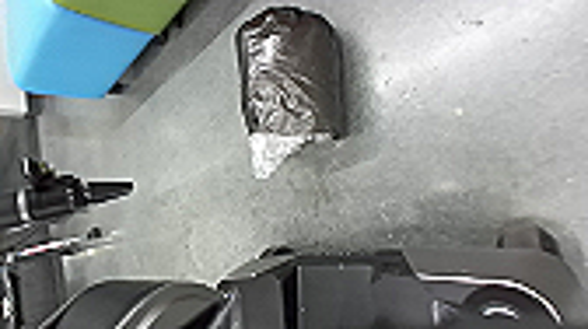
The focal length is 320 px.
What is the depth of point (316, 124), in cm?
69.3
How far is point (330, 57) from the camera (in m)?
0.736
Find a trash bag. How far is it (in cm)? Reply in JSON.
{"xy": [288, 47], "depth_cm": 68.4}
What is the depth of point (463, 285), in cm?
41.2
